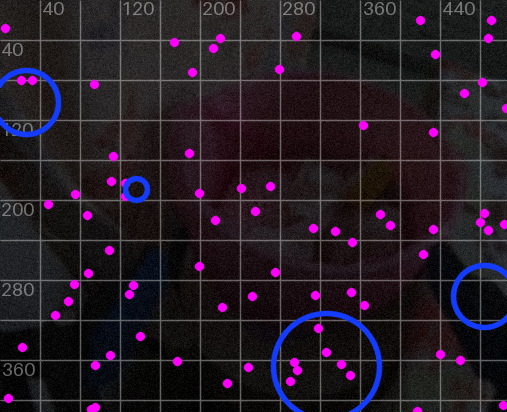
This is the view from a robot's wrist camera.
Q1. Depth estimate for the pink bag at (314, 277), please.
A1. 196 millimeters

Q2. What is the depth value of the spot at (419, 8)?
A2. 1356 millimeters

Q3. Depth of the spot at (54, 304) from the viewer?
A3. 237 millimeters

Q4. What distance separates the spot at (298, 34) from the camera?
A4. 602 millimeters

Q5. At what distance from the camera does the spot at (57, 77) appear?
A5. 171 millimeters

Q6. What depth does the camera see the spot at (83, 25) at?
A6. 160 millimeters

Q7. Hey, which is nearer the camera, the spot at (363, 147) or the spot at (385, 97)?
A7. the spot at (385, 97)

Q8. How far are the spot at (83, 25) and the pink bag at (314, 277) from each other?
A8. 207 millimeters

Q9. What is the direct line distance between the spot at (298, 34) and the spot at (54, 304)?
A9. 619 millimeters

